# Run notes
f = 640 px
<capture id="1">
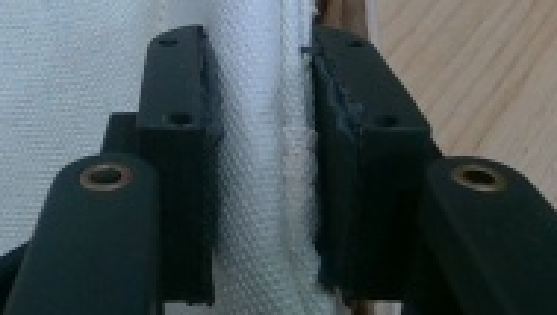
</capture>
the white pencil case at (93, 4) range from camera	16.1cm.
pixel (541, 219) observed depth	7.1cm.
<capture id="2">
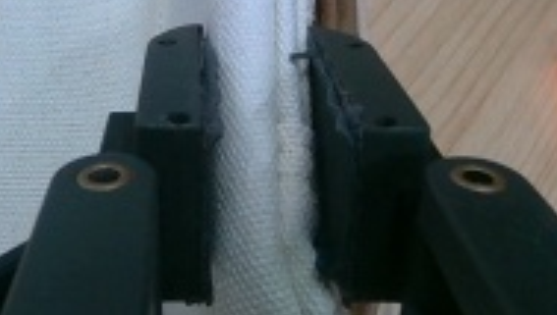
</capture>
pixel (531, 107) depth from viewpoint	21.9cm.
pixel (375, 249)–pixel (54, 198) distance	4.2cm.
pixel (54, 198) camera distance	7.1cm.
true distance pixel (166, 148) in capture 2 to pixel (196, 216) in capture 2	1.0cm.
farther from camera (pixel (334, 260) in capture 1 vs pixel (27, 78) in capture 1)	Pixel (27, 78) in capture 1.
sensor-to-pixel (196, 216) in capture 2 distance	8.5cm.
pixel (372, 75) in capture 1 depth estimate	9.5cm.
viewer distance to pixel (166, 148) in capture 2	8.2cm.
